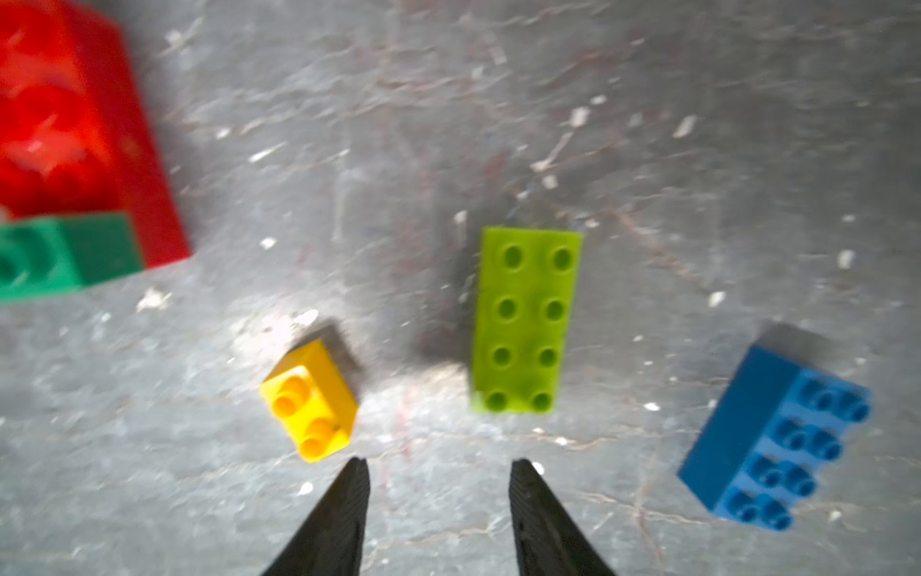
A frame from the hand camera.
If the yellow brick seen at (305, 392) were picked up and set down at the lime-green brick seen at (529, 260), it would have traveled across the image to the right.
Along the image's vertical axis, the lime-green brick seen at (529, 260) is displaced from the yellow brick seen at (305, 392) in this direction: up.
